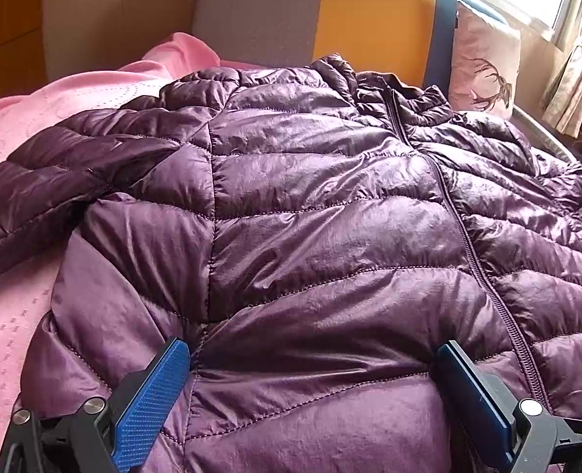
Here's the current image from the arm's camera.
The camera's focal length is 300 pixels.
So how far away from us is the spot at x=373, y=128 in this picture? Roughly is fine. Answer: Approximately 23 cm
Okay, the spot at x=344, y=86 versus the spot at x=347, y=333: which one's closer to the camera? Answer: The spot at x=347, y=333
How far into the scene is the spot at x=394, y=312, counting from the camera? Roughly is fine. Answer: Approximately 11 cm
